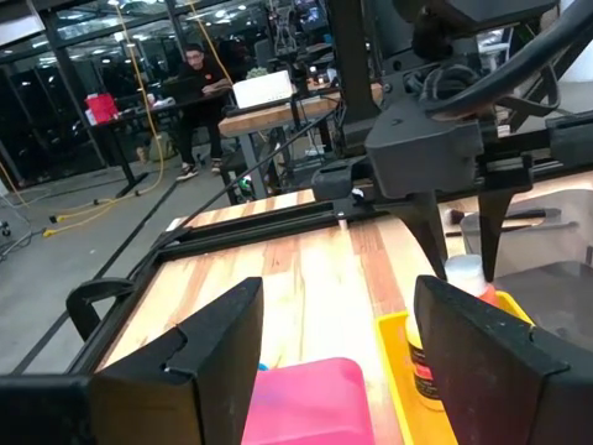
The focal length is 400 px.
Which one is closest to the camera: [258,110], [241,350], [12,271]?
[241,350]

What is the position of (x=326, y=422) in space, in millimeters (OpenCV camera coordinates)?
(24, 159, 316)

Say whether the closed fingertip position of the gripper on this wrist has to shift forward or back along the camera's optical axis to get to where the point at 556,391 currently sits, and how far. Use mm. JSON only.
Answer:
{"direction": "back", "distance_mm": 54}

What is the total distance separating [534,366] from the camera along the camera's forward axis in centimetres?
6.0

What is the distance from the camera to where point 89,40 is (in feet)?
14.412

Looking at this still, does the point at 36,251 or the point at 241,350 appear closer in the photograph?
the point at 241,350

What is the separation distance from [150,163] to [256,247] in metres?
4.601

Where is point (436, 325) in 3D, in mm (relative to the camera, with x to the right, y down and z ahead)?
(32, 24, 91)

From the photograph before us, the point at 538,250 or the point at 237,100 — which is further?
the point at 237,100

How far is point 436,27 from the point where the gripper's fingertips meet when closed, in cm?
16.2

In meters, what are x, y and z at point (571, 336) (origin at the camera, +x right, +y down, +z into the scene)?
(0.238, 0.099, 0.335)

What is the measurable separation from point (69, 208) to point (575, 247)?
15.483ft

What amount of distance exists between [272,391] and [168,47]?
4745 mm

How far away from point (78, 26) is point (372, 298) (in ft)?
16.641

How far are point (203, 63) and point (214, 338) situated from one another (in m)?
3.961

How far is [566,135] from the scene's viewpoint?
0.665 feet

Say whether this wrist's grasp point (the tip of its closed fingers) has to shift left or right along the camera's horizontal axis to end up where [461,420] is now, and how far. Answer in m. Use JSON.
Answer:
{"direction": "right", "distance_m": 0.021}

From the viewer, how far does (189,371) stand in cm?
5.8

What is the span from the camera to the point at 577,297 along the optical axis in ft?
1.224

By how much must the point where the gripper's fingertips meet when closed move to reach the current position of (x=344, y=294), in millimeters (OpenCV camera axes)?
(43, 66, 365)

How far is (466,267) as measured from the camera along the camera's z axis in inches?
10.63

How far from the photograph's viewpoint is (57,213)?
4.241 metres

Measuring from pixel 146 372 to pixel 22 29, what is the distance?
5669mm

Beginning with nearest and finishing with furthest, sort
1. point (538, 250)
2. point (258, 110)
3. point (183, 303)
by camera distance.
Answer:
point (538, 250), point (183, 303), point (258, 110)

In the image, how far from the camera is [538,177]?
1.962 feet

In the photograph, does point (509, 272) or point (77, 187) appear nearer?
point (509, 272)

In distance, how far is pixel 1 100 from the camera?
465.5 centimetres
